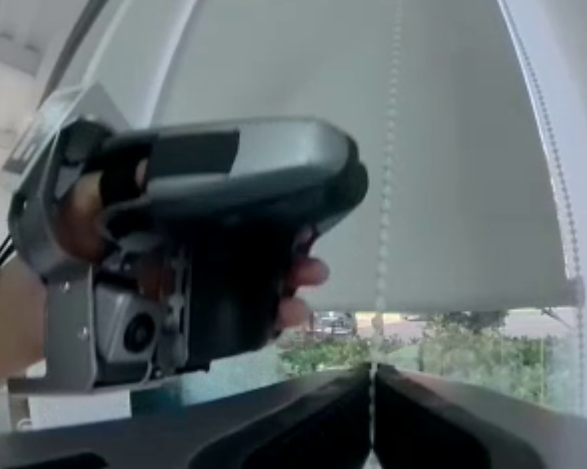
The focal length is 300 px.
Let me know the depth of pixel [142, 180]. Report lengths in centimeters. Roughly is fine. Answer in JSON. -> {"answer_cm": 12}
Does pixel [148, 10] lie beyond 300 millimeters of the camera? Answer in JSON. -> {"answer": true}
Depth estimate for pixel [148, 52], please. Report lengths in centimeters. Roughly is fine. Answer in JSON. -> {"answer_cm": 69}
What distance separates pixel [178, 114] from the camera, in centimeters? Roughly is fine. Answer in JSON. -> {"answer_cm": 61}
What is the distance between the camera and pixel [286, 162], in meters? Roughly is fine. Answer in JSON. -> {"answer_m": 0.11}
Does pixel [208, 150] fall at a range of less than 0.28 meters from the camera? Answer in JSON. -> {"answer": true}
